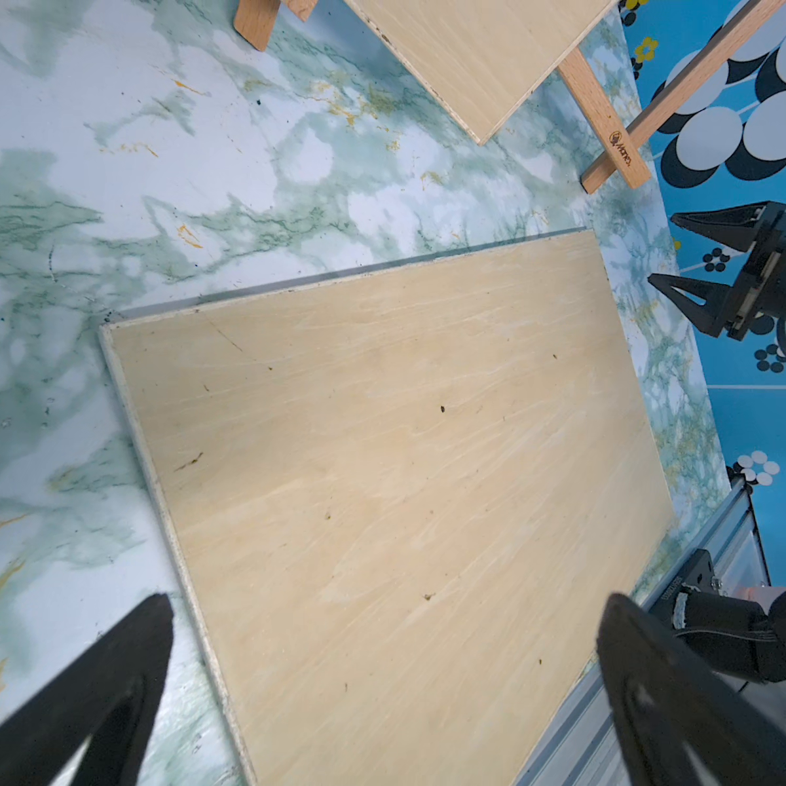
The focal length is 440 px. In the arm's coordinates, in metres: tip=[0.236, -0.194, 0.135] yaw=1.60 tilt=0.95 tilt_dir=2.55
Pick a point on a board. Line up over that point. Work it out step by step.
Board: at (395, 489)
Spot straight below the gripper: (202, 558)
Offset right in the picture ≈ 0.105 m
Offset up in the picture ≈ 0.026 m
Picture right, in the arm's axes = (cos(yaw), sin(yaw)) = (cos(1.60), sin(1.60)) = (-0.029, 1.000)
Picture up, in the arm's axes = (-sin(yaw), cos(yaw)) = (-1.000, -0.029)
Move = offset right × picture right + offset up × picture up = 0.105 × (-0.029, 1.000) + 0.026 × (-1.000, -0.029) = (-0.029, 0.104) m
Goal = tip + move = (0.236, -0.194) + (-0.029, 0.104) = (0.207, -0.090) m
Distance to move = √((-0.029)² + 0.104²) = 0.108 m
Lined up before moving (within 0.02 m)? 0.108 ≥ 0.02, so no
